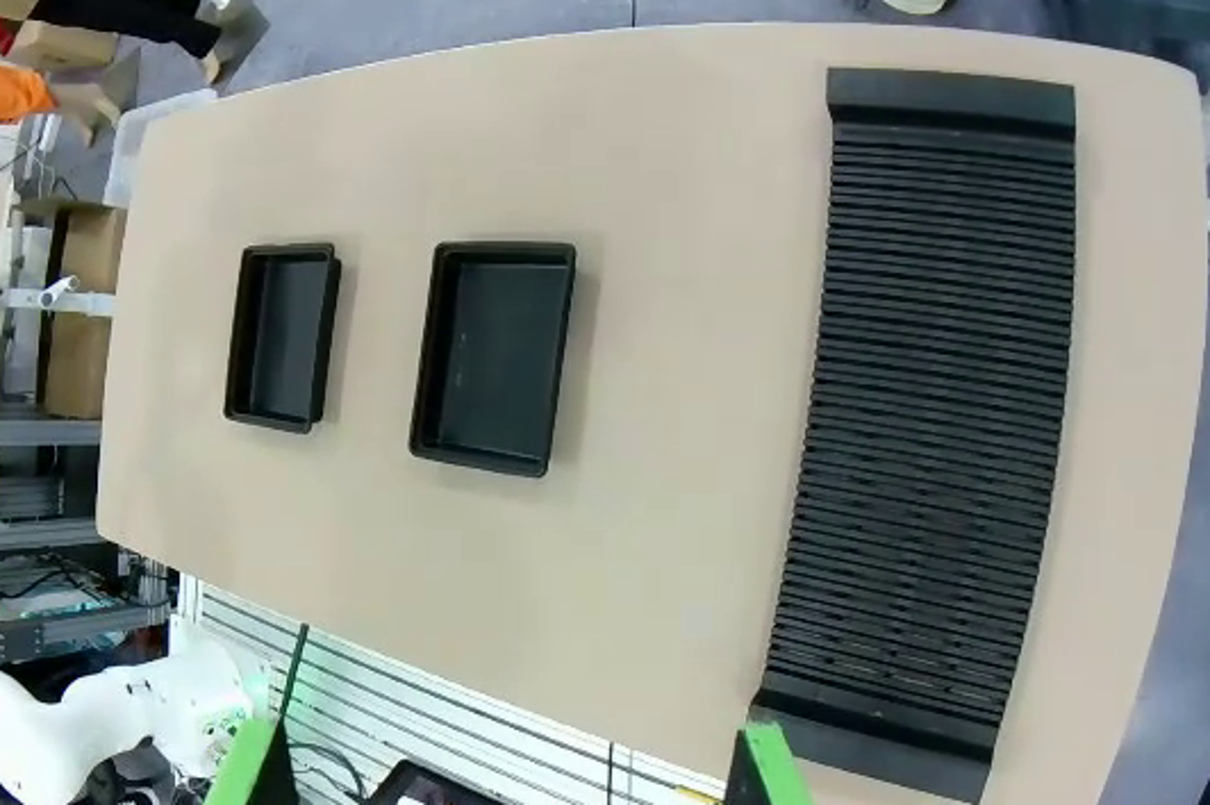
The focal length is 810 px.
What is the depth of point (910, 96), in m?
0.447
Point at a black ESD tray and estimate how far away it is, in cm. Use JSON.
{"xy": [490, 369], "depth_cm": 69.8}
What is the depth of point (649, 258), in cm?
61.2
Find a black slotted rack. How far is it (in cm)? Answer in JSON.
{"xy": [924, 487], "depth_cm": 49.1}
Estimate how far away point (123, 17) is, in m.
1.832
